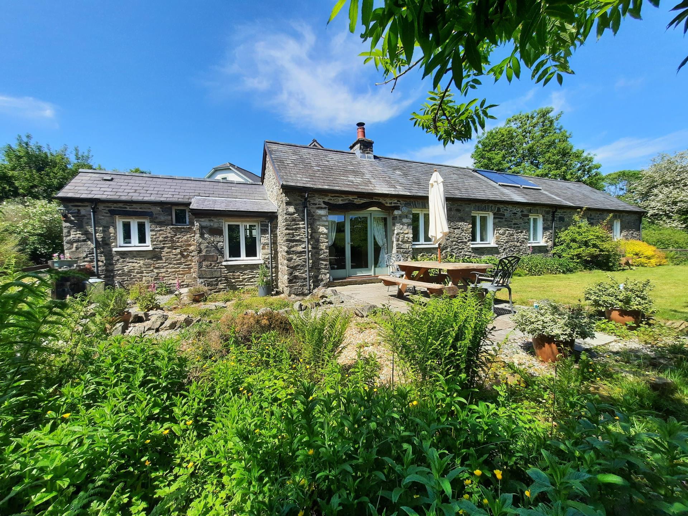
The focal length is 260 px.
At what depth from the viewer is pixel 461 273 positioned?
21.4 ft

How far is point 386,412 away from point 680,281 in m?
12.4

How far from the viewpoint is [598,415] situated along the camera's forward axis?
4.87 ft

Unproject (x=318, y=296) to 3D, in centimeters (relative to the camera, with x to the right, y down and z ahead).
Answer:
(-85, 126, 864)

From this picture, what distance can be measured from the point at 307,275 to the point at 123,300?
197 inches

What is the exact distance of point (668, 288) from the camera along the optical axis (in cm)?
740

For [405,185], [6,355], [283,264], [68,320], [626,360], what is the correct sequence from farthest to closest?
[405,185] > [283,264] > [626,360] > [68,320] > [6,355]

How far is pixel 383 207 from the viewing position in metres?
10.4

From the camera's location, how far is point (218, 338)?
376 cm

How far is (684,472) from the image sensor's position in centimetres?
107

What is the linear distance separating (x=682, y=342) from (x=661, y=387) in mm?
1709

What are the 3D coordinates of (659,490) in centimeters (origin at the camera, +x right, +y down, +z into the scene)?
(126, 93, 104)

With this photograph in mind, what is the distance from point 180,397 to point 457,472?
218 cm

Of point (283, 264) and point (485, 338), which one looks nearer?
point (485, 338)

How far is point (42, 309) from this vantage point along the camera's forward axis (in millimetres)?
1892

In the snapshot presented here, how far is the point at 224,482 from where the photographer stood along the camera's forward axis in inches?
53.7

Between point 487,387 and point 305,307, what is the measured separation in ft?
15.4

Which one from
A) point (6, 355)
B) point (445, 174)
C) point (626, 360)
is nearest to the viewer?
point (6, 355)

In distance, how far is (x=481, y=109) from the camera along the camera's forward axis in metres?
2.57

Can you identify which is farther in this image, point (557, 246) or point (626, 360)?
point (557, 246)

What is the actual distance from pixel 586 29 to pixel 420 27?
178 centimetres

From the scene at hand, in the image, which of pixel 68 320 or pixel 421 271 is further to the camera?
pixel 421 271

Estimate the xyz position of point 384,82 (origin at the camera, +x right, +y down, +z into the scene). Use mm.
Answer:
(363, -1566, 2330)
